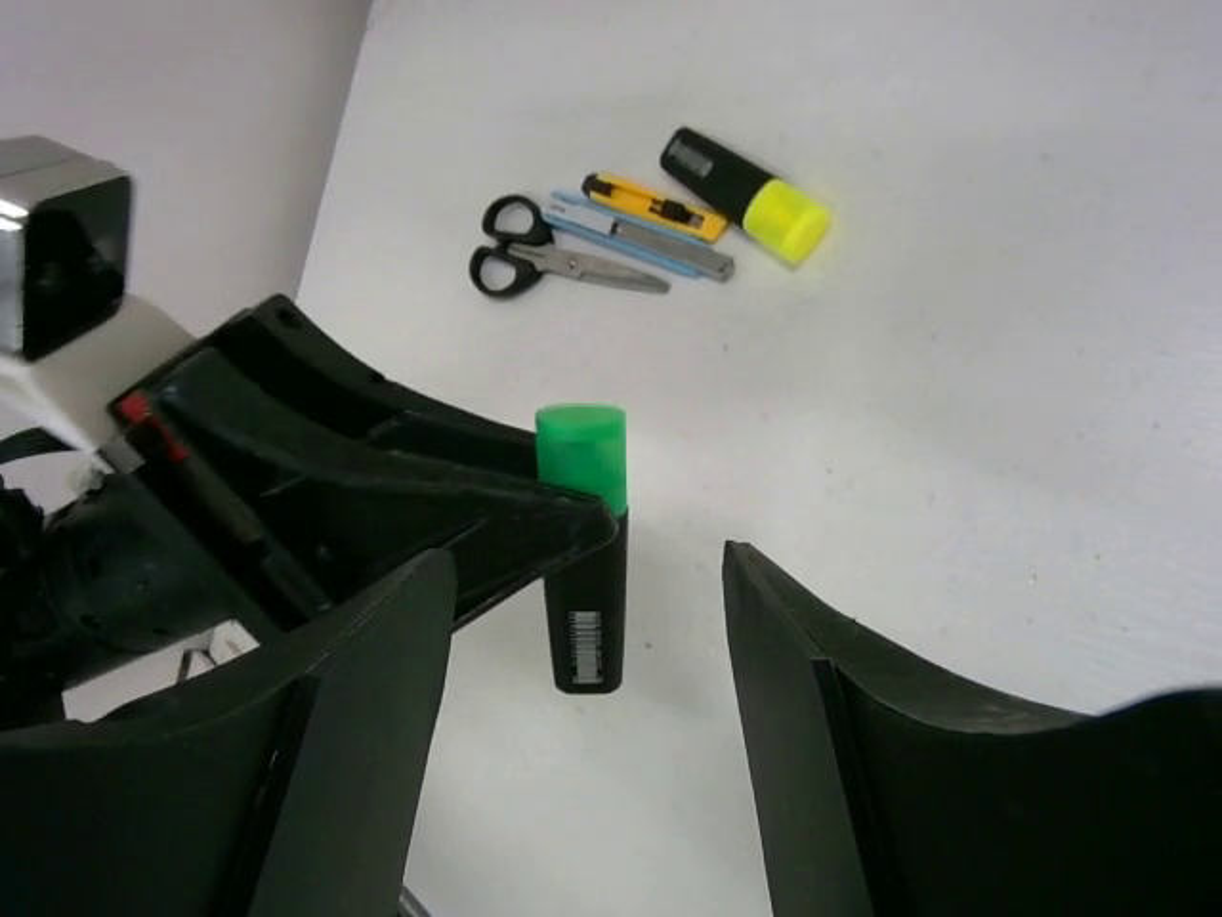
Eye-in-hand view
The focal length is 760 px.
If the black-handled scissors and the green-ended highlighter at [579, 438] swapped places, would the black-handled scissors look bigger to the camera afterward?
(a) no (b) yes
b

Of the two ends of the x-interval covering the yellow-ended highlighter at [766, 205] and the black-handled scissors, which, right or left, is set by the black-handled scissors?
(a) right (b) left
b

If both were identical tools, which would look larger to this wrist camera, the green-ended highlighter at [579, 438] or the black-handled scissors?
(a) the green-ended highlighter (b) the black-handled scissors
a

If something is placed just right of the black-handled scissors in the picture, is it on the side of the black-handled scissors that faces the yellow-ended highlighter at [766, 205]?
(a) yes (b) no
a

